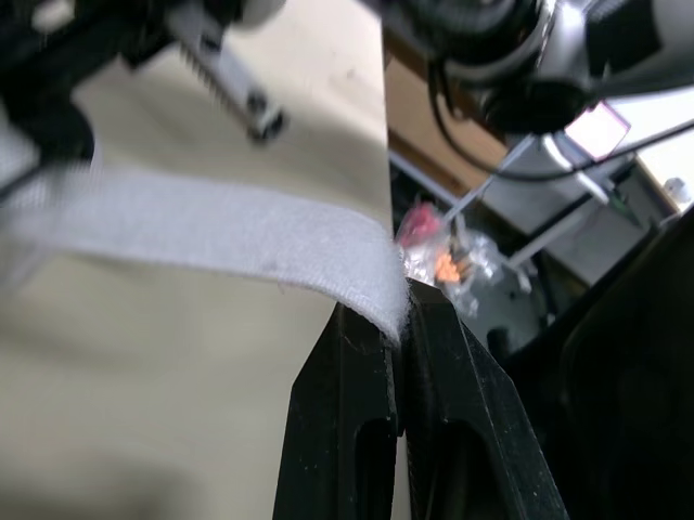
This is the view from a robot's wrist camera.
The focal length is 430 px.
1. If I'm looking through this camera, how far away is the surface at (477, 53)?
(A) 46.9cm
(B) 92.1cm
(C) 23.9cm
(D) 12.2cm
(C) 23.9cm
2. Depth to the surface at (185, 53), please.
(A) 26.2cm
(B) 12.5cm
(B) 12.5cm
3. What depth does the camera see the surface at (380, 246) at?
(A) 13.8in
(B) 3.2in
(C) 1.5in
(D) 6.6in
(B) 3.2in
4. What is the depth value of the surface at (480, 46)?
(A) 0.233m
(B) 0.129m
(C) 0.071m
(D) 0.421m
(A) 0.233m
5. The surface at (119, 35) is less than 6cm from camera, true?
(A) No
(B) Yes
(A) No
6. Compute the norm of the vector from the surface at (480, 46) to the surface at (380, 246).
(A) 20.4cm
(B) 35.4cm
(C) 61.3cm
(A) 20.4cm
